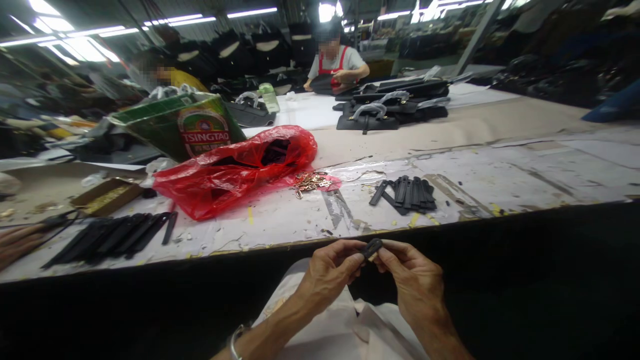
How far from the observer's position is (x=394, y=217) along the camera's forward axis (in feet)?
1.259

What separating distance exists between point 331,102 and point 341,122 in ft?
1.631

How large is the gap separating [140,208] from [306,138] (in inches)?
23.11

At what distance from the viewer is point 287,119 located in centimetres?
98.2

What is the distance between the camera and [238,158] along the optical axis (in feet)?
1.517

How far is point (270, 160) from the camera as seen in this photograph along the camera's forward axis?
612 millimetres

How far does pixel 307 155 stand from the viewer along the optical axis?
558 millimetres

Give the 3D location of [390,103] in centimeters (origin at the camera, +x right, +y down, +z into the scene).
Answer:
(36.9, -48.8, 75.0)

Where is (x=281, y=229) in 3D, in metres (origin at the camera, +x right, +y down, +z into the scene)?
(-0.078, 0.163, 0.392)

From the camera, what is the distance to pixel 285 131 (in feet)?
1.626

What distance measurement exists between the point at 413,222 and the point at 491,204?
0.680 ft

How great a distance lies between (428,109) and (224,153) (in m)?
0.905

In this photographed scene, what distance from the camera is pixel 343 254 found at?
0.267 metres

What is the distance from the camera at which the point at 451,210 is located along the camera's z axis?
38.2 cm

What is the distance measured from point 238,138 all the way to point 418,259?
0.754 metres

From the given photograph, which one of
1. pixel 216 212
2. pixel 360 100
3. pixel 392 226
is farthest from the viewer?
pixel 360 100

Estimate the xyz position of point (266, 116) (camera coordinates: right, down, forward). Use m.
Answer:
(-0.303, -0.553, 1.037)

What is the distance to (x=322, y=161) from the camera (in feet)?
1.974

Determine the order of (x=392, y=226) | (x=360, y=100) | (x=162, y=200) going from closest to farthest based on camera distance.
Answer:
(x=392, y=226) → (x=162, y=200) → (x=360, y=100)

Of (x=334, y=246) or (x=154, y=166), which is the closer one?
(x=334, y=246)

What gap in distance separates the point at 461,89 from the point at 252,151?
1.385m

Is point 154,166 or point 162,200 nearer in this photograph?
point 162,200

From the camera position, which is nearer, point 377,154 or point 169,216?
point 169,216
